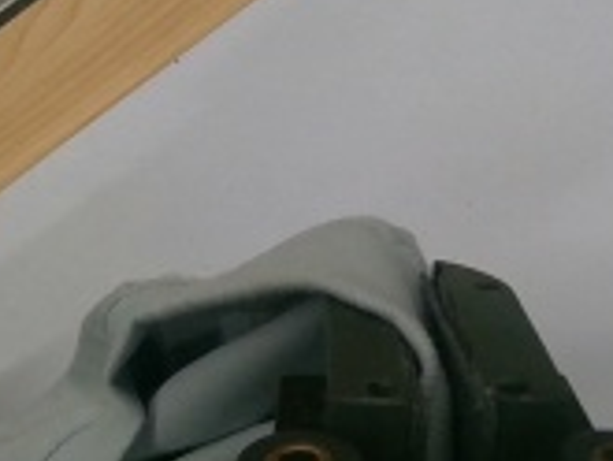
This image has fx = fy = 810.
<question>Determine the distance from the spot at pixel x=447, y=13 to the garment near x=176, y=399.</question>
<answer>29.4 centimetres.</answer>
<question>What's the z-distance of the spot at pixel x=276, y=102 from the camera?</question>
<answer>38.6 centimetres.</answer>
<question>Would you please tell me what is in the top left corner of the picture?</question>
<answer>A light brown wood-grain surface</answer>
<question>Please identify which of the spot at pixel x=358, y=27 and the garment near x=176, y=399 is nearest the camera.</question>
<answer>The garment near x=176, y=399.</answer>
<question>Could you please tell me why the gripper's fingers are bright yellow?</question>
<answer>The gripper's fingers are actually dark, close to black, rather than bright yellow.</answer>
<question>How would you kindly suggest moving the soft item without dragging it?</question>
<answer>Keep a firm pinch on the fold and lift it straight up slowly so that the loose part clears the surface.</answer>
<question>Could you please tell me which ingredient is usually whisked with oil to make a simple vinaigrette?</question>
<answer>Vinegar</answer>
